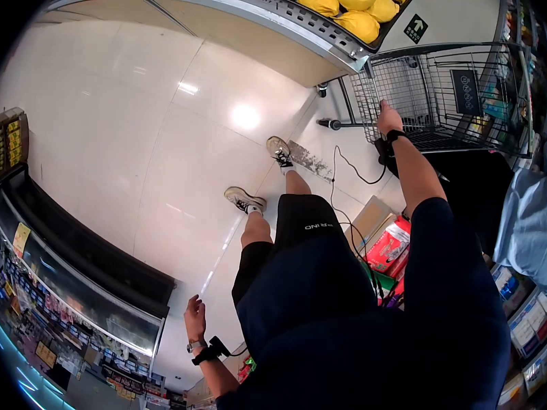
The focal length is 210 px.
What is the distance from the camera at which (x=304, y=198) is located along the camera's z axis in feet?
2.24

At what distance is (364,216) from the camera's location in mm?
1464

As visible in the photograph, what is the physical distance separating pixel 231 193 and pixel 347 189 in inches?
31.05

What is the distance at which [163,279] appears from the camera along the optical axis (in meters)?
1.62

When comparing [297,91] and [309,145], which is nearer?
[297,91]

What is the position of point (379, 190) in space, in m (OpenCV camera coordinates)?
(0.745, -0.111, 1.358)

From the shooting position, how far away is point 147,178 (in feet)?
4.35

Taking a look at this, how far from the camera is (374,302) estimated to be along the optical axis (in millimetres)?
386

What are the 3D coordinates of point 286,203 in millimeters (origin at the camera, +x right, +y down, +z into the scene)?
(43, -3, 702)

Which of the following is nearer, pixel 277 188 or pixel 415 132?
pixel 415 132

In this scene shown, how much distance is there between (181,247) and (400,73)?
73.62 inches

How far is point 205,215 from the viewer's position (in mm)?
1478

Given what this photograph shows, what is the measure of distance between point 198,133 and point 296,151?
0.63 m

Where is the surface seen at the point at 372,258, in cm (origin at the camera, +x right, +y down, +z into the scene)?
(62.8, 34.2, 121.0)

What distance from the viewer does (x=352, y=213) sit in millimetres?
1481

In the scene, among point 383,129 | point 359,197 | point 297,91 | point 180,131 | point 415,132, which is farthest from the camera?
point 359,197

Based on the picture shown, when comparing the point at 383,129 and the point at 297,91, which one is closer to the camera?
the point at 383,129

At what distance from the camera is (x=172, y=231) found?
1.54 m

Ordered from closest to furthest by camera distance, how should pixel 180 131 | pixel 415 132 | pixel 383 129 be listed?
pixel 383 129, pixel 415 132, pixel 180 131

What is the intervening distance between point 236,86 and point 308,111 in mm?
463

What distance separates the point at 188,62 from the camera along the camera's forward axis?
99.4 cm

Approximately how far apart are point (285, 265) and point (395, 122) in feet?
1.58

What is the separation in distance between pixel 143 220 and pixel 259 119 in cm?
120.9
